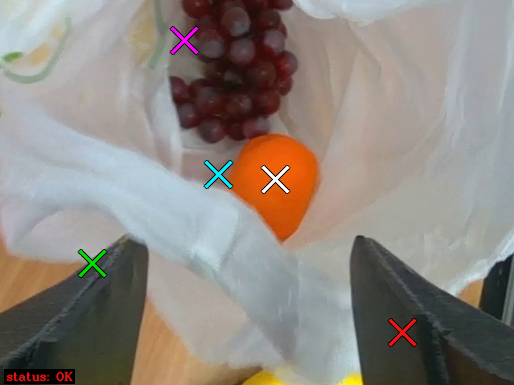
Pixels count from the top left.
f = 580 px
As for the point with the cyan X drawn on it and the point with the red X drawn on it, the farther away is the point with the cyan X drawn on it.
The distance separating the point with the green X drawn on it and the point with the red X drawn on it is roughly 6.3 centimetres.
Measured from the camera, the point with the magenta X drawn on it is 44.4 centimetres away.
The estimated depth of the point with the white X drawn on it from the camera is 39.1 centimetres.
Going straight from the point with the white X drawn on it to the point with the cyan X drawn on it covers 5.8 centimetres.
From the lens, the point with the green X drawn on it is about 12.0 centimetres away.
